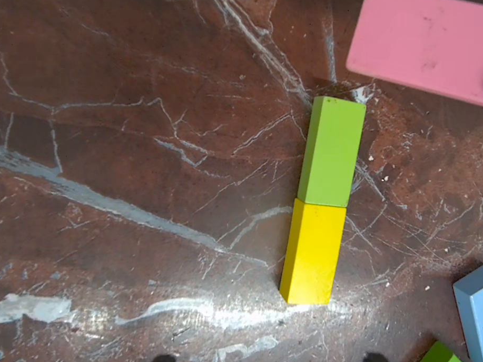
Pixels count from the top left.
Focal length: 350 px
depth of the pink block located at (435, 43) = 12.3 centimetres
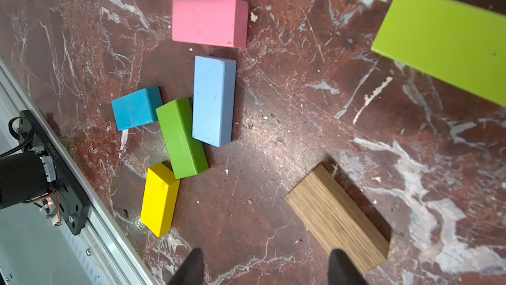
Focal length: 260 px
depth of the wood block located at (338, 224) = 15.3 centimetres
